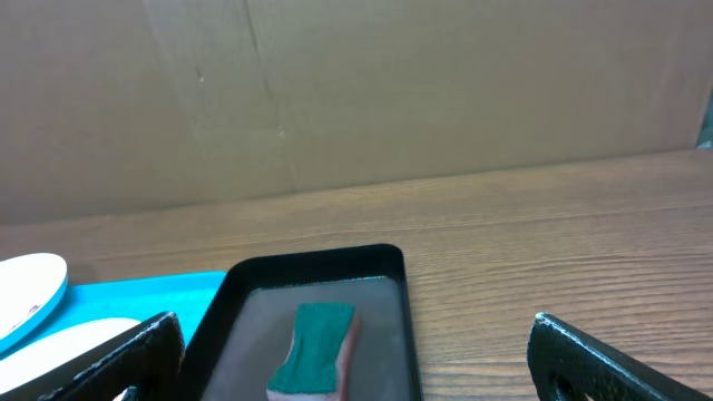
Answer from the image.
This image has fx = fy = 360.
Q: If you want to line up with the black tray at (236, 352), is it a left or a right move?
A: left
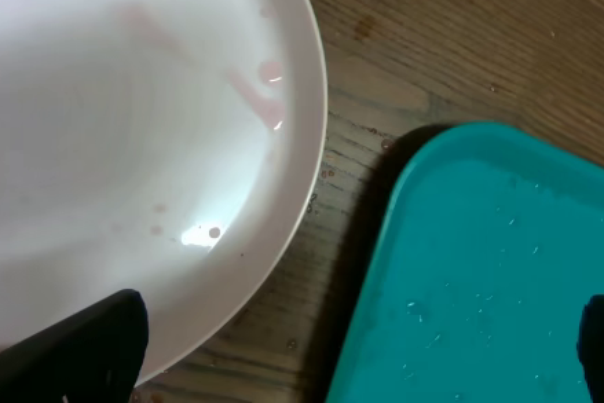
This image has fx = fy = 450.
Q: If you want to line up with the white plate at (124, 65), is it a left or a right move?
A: left
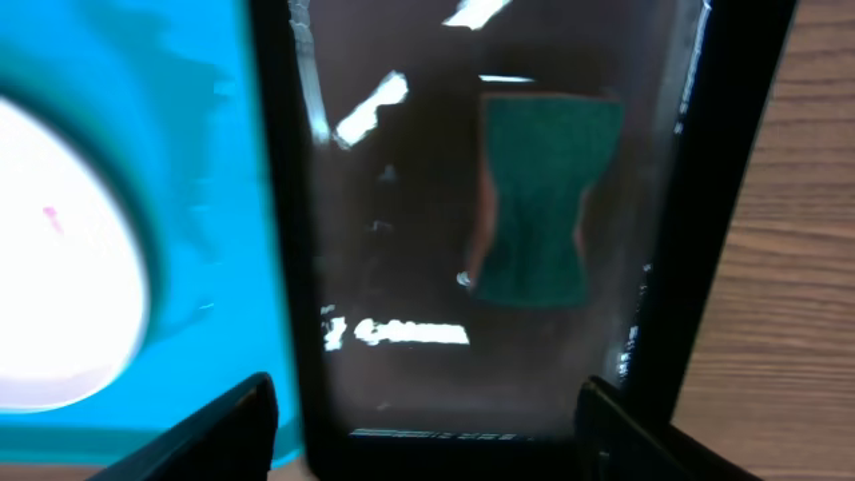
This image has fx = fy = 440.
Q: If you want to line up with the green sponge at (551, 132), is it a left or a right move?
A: right
